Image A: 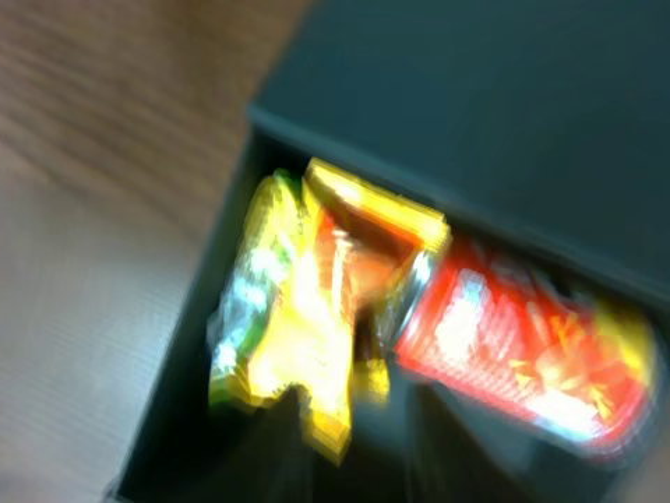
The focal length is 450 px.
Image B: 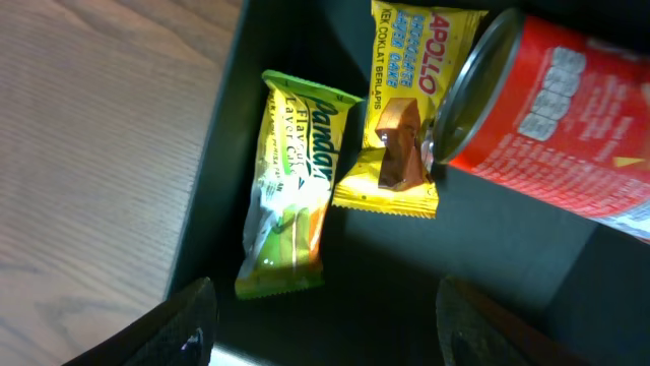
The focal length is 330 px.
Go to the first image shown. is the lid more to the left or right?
Right.
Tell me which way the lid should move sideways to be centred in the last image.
Left.
